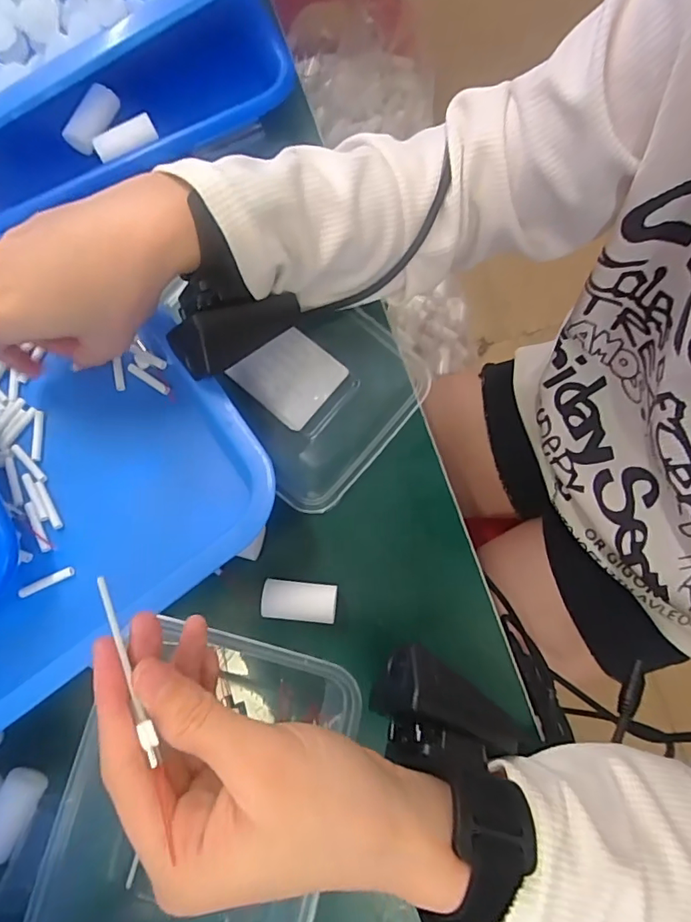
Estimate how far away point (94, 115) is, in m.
0.328
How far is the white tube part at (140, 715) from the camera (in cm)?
18.1
